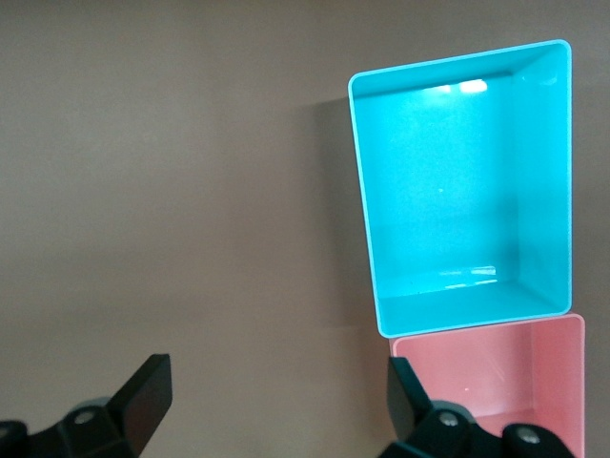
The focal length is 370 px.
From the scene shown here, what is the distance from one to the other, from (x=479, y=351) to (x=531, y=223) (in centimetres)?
21.4

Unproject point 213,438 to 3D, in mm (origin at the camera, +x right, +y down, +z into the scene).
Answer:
(-159, 351, 619)

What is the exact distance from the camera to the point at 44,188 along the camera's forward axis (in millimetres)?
532

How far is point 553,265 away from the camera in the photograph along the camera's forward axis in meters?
0.46

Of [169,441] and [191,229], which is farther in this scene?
[169,441]

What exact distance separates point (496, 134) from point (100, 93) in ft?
1.79

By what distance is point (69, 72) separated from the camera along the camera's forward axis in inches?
19.56

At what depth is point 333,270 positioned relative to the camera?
54.9 cm

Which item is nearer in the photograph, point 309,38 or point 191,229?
point 309,38

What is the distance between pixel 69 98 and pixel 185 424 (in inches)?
20.97

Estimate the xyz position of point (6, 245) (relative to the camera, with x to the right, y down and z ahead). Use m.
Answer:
(-0.455, 0.023, 0.552)

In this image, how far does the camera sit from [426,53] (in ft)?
1.58

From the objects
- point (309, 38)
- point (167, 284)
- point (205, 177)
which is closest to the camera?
point (309, 38)

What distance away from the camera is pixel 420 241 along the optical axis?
54.0 centimetres

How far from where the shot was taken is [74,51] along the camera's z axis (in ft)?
1.61

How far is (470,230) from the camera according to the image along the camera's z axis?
533 millimetres

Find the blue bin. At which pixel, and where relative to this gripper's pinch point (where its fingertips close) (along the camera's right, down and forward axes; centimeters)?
(448,191), offset (21.1, -11.5, 35.8)

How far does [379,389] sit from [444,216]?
29.5 centimetres
